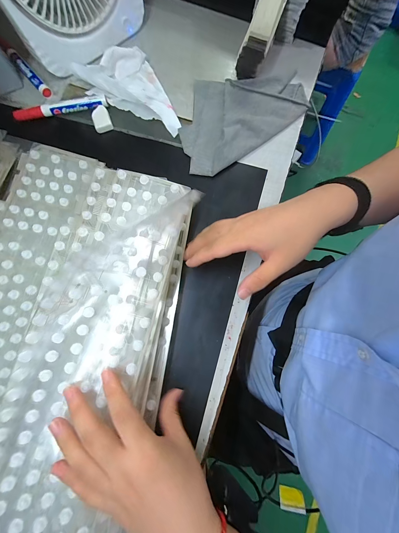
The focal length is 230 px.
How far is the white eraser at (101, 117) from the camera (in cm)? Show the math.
Edges: (97, 106), (106, 132)
Real size across the view ≈ 4.2 cm
Size in the image = √((106 − 97)² + (132 − 106)²) = 28 px
Distance from the camera = focal length × real size / size in the image = 230 × 4.2 / 28 = 34.5 cm
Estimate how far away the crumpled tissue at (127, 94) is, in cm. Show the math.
Edges: (74, 63), (174, 137)
Real size across the view ≈ 19.2 cm
Size in the image = √((174 − 74)² + (137 − 63)²) = 124 px
Distance from the camera = focal length × real size / size in the image = 230 × 19.2 / 124 = 35.6 cm
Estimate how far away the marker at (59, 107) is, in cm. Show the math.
Edges: (12, 116), (105, 99)
Real size across the view ≈ 14.4 cm
Size in the image = √((105 − 12)² + (116 − 99)²) = 95 px
Distance from the camera = focal length × real size / size in the image = 230 × 14.4 / 95 = 34.9 cm
